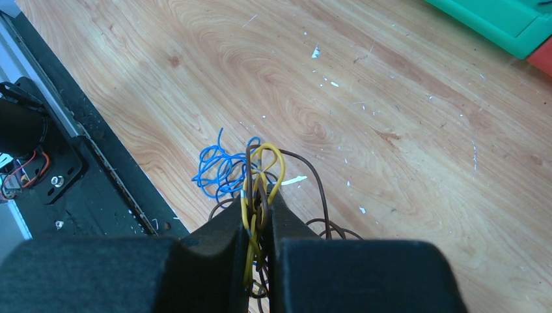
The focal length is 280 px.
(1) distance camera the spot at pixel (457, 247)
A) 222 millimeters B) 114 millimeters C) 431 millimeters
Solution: A) 222 millimeters
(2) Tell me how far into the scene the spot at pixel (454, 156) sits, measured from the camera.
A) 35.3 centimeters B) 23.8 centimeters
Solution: B) 23.8 centimeters
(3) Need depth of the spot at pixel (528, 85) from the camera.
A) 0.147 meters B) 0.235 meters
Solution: B) 0.235 meters
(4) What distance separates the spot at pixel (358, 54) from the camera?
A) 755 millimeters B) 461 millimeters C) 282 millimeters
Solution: C) 282 millimeters
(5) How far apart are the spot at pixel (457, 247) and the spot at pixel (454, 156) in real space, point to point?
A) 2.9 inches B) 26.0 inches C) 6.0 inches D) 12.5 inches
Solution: A) 2.9 inches
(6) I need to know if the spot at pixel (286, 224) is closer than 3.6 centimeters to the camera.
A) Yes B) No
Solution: B) No
